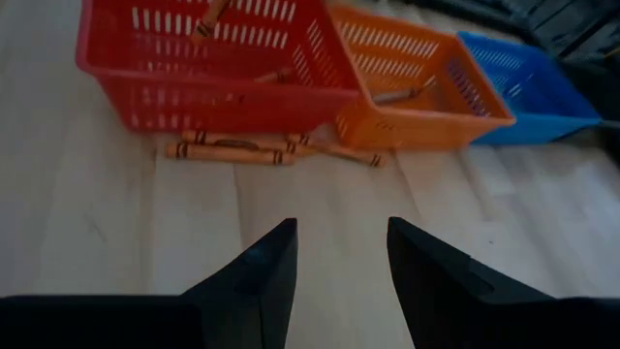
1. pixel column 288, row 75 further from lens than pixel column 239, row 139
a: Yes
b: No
a
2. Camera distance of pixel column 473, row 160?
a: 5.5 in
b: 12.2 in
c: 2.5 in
b
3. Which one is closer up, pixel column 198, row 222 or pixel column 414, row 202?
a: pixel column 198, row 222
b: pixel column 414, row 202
a
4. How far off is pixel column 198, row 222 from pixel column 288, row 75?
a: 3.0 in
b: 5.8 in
b
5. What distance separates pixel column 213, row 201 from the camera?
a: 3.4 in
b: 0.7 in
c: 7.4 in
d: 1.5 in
c
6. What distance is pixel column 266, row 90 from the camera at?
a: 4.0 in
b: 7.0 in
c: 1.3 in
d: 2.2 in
b
